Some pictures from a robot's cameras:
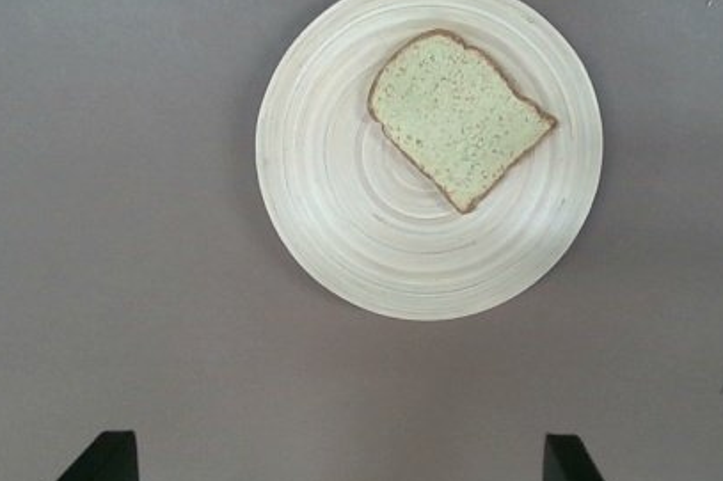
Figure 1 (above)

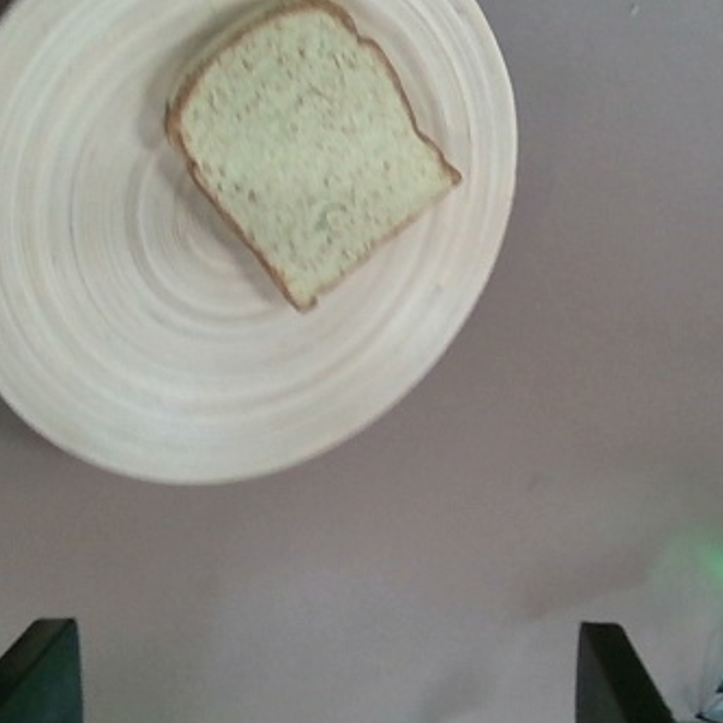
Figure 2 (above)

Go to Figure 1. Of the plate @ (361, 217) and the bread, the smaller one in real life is the bread.
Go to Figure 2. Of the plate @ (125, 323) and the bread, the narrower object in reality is the bread.
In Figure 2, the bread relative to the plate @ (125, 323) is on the right.
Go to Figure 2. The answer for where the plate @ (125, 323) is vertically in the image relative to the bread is down.
